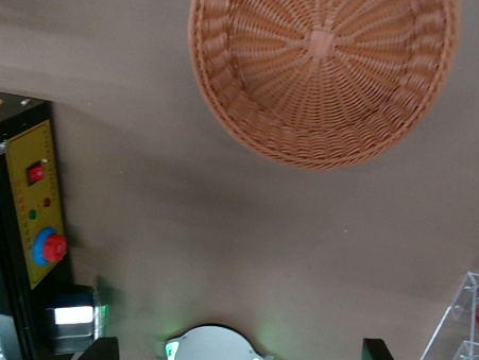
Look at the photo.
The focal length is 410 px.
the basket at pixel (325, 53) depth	50.5cm
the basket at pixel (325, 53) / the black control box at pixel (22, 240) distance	46.4cm
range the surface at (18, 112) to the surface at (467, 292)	69.1cm
